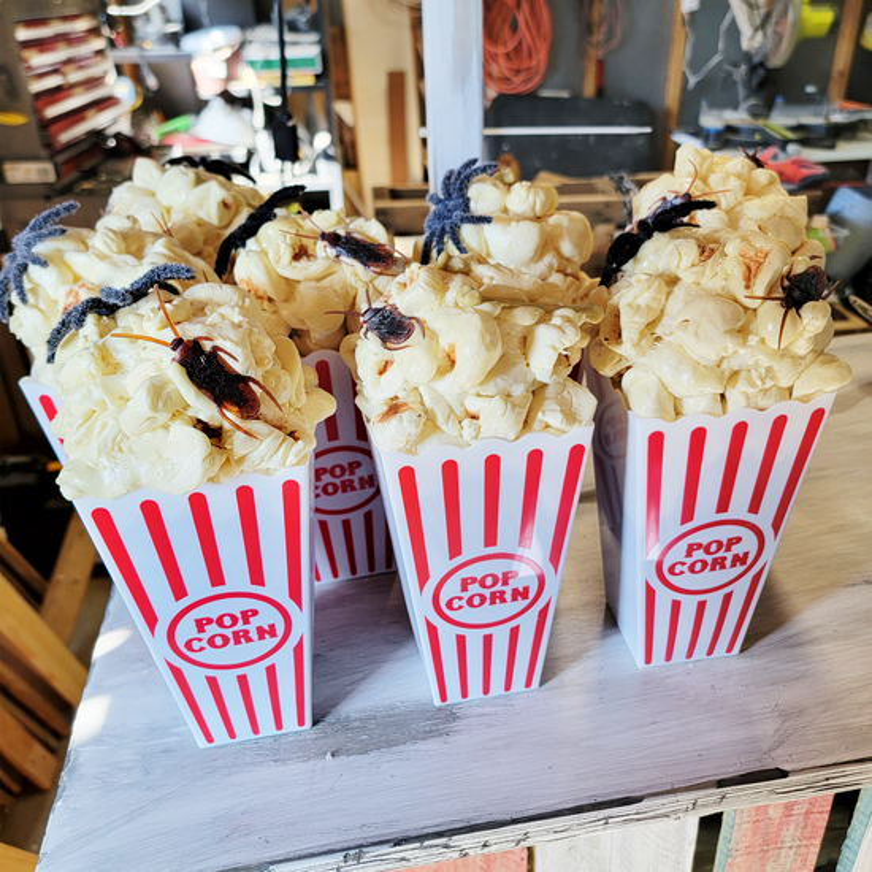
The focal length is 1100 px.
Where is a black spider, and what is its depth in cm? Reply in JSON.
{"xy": [116, 300], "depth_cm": 46.6}
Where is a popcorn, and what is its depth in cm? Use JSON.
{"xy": [170, 409], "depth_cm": 43.9}
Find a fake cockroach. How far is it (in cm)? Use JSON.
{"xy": [213, 373], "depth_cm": 43.7}
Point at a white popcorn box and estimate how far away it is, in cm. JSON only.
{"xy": [693, 519], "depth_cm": 52.4}
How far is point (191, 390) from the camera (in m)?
0.434
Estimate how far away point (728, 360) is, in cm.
47.4
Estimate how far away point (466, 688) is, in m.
0.564
